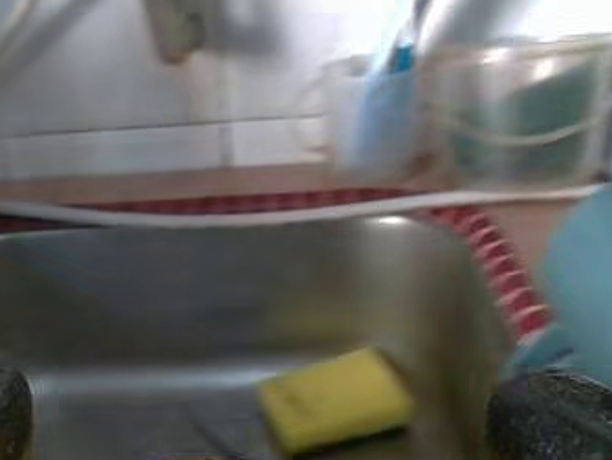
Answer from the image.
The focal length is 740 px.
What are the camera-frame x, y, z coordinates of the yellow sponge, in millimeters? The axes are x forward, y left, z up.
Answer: [530, -99, -48]
